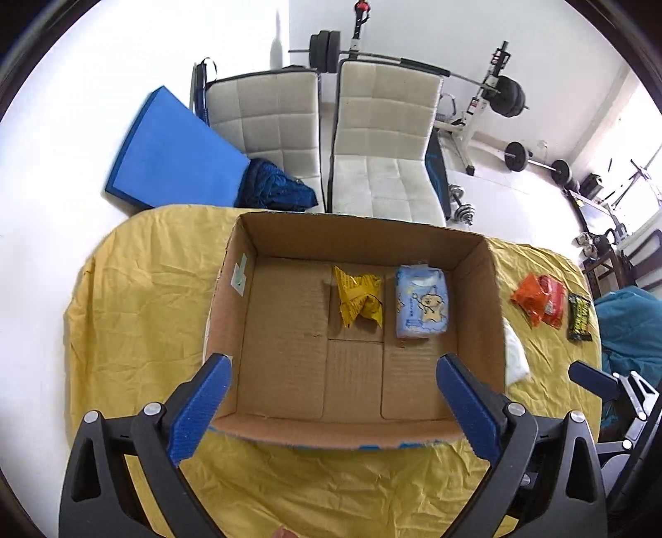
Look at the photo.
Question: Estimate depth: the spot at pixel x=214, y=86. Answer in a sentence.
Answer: It's 53.3 centimetres away.

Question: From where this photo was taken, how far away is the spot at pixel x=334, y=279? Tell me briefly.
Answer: 37.0 centimetres from the camera.

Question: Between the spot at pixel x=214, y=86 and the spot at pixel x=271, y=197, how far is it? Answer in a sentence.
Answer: That's roughly 41.9 centimetres.

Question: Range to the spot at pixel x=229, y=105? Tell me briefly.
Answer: 59.9 centimetres from the camera.

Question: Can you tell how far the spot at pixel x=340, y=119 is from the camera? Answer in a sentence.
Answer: It's 80.2 centimetres away.

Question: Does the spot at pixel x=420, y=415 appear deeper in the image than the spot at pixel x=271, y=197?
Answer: No

